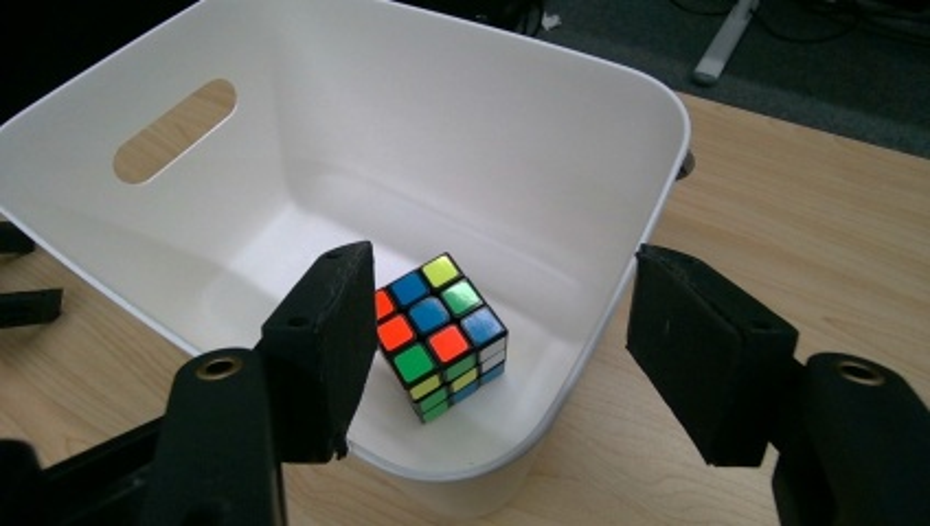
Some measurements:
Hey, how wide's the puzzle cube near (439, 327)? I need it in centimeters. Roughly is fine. 6
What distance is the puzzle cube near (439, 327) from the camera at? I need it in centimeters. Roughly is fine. 23
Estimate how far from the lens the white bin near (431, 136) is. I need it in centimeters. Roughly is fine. 30
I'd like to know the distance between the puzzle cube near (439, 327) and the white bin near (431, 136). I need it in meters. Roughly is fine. 0.13
